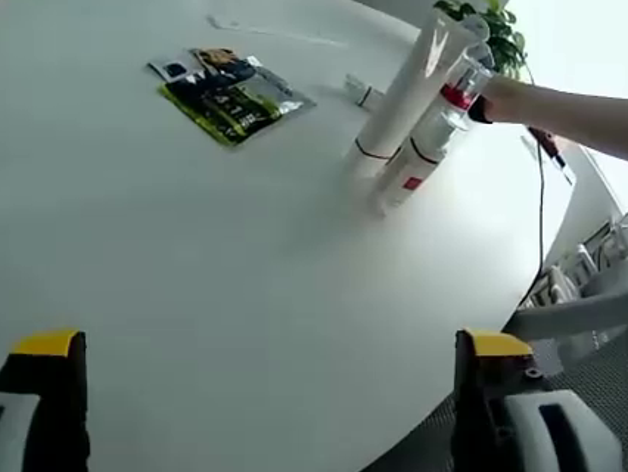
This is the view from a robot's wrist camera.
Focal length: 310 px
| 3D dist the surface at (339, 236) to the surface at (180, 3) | 521 mm |
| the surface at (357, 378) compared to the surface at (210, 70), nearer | the surface at (357, 378) |
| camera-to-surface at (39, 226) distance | 153 mm |
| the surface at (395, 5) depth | 2306 mm |
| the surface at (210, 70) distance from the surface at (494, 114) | 371 mm |
